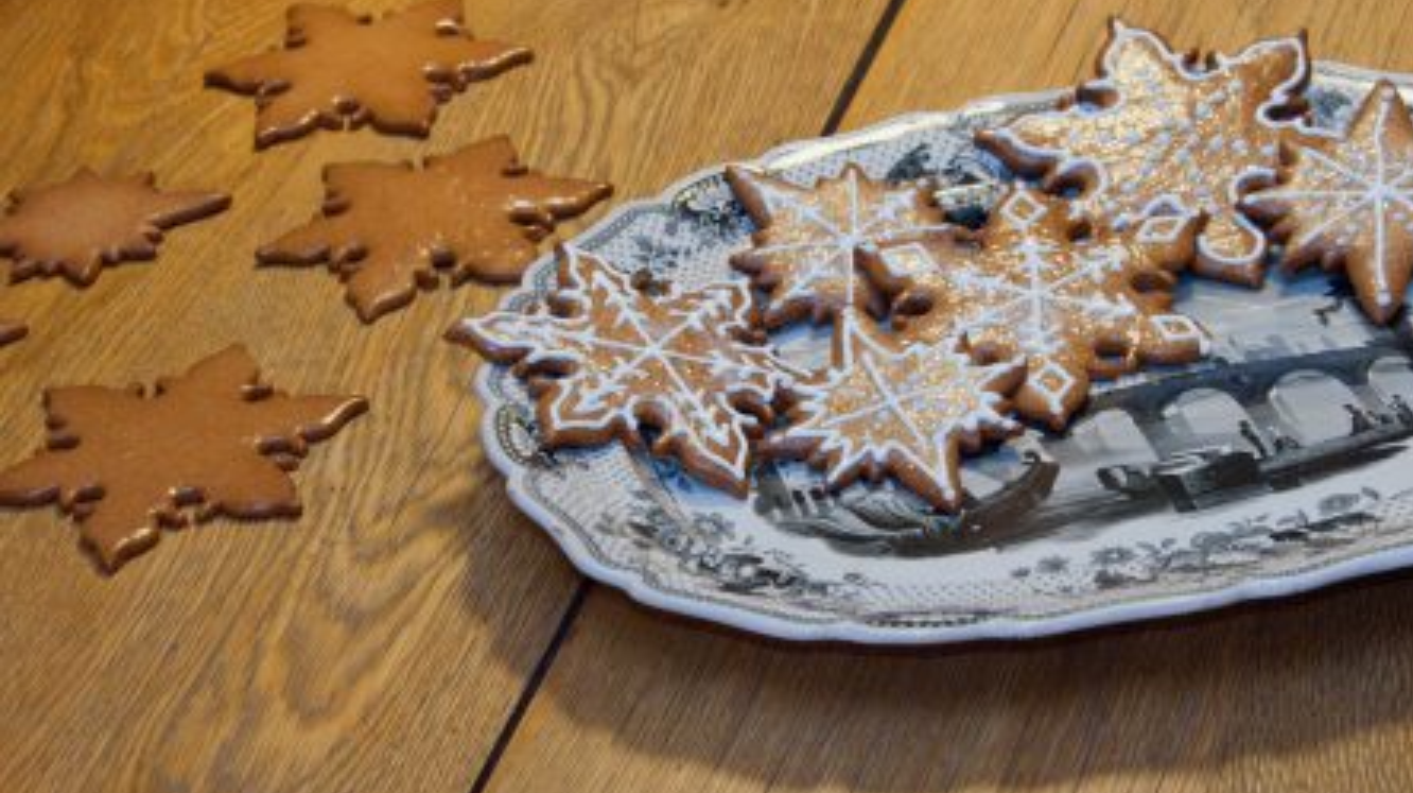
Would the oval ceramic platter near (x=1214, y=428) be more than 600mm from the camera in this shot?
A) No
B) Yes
B

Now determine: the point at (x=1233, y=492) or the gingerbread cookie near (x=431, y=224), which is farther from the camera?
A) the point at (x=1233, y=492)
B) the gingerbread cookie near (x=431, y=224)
B

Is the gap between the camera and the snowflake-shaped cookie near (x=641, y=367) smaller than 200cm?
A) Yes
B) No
A

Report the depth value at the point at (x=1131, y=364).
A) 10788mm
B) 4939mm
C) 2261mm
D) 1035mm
D

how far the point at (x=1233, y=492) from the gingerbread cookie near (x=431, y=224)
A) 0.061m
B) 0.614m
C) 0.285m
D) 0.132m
C

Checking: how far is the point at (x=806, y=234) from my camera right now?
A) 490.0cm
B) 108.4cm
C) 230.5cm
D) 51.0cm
B

